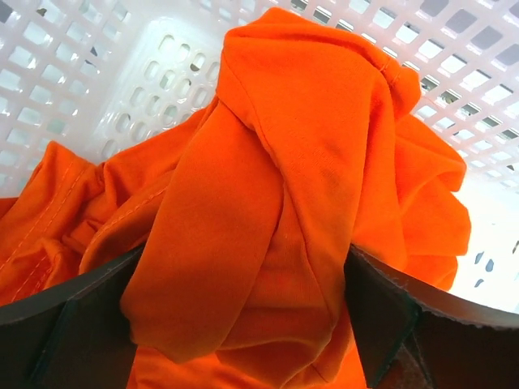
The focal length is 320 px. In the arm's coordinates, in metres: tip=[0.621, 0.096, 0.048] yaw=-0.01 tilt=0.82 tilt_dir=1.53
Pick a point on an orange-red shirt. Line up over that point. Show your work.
Orange-red shirt: at (308, 154)
Where the gripper would land: (247, 249)
Error right in the picture ≈ 0.020 m
Error up in the picture ≈ 0.040 m
Picture right, in the arm's axes = (cos(yaw), sin(yaw)) = (cos(-0.01), sin(-0.01)) = (1.000, -0.010)
Picture up, in the arm's axes = (-sin(yaw), cos(yaw)) = (0.010, 1.000)
Move = error right × picture right + error up × picture up = 0.020 × (1.000, -0.010) + 0.040 × (0.010, 1.000) = (0.020, 0.040) m
Goal = tip + move = (0.621, 0.096) + (0.020, 0.040) = (0.641, 0.136) m
Length of the move = √(0.020² + 0.040²) = 0.045 m
Already lined up (within 0.02 m)? 0.045 ≥ 0.02, so no
